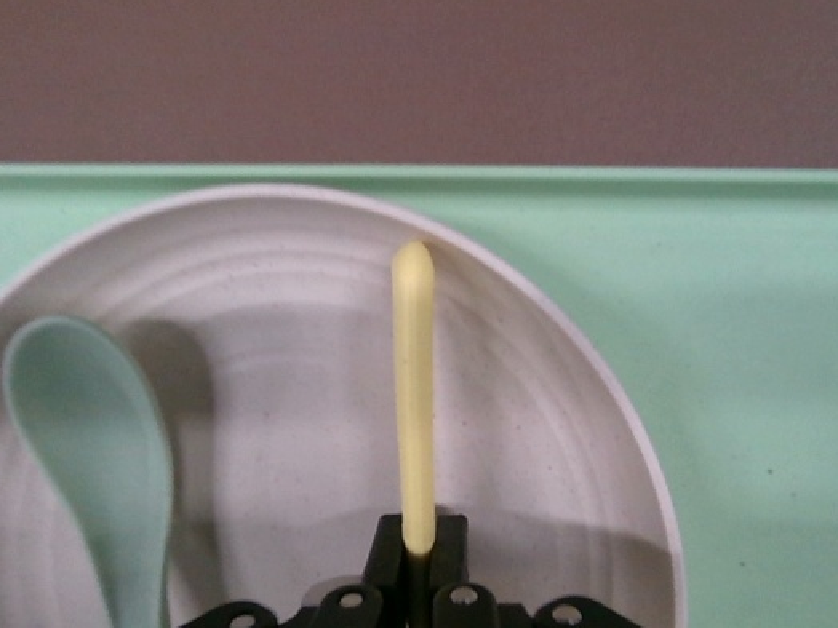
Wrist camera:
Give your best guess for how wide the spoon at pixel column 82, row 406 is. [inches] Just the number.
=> 1.2
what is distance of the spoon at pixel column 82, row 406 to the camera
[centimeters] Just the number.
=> 15.8
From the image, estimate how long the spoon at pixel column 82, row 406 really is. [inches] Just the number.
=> 3.0
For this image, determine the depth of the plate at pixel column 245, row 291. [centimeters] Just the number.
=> 17.0
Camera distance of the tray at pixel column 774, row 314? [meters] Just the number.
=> 0.162
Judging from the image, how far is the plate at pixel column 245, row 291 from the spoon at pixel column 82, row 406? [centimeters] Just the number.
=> 5.0
